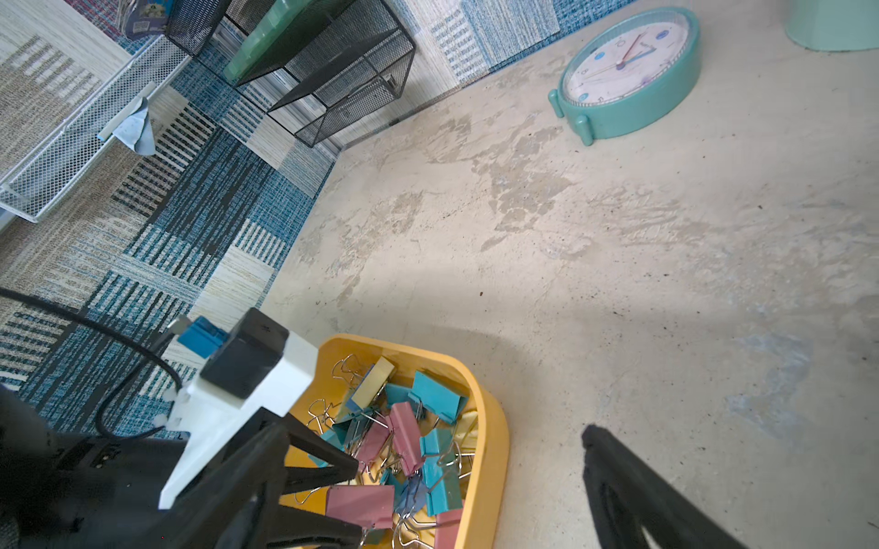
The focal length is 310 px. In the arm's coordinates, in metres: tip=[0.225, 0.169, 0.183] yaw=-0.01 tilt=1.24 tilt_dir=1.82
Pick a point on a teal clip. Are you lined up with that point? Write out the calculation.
Teal clip: at (431, 393)
Going straight down, the gripper lands at: (590, 501)
Gap right in the picture ~ -0.110 m
Gap up in the picture ~ 0.079 m
Picture right, in the arm's axes = (cos(yaw), sin(yaw)) = (cos(-0.01), sin(-0.01)) = (1.000, -0.010)
Picture up, in the arm's axes = (-sin(yaw), cos(yaw)) = (0.010, 1.000)
Move = gap right * picture right + gap up * picture up = -0.110 * (1.000, -0.010) + 0.079 * (0.010, 1.000) = (-0.109, 0.080) m
New position = tip + move = (0.225, 0.169) + (-0.109, 0.080) = (0.116, 0.249) m
Distance to move = sqrt((-0.109)**2 + 0.080**2) = 0.135 m
Lined up (within 0.02 m)? 0.135 >= 0.02, so no
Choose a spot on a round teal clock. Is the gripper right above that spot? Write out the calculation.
Round teal clock: at (630, 77)
Going straight down, the gripper lands at: (590, 501)
Gap right in the picture ~ 0.145 m
Gap up in the picture ~ 0.315 m
Picture right, in the arm's axes = (cos(yaw), sin(yaw)) = (cos(-0.01), sin(-0.01)) = (1.000, -0.010)
Picture up, in the arm's axes = (-sin(yaw), cos(yaw)) = (0.010, 1.000)
Move = gap right * picture right + gap up * picture up = 0.145 * (1.000, -0.010) + 0.315 * (0.010, 1.000) = (0.148, 0.314) m
New position = tip + move = (0.225, 0.169) + (0.148, 0.314) = (0.373, 0.483) m
Distance to move = sqrt(0.148**2 + 0.314**2) = 0.347 m
Lined up (within 0.02 m)? 0.347 >= 0.02, so no
